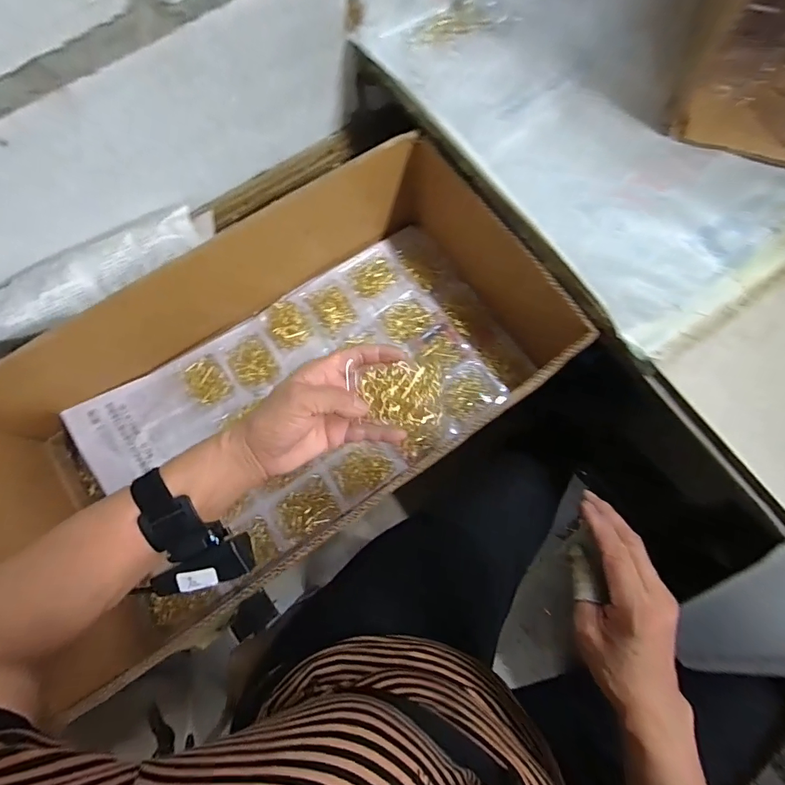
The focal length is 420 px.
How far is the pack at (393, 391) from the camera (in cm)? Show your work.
Endpoints: (347, 385), (442, 385)
Real size ≈ 7.8 cm
Size in pixels = 442 − 347 = 95 px
Distance = focal length × real size / size in pixels = 420 × 7.8 / 95 = 34.5 cm
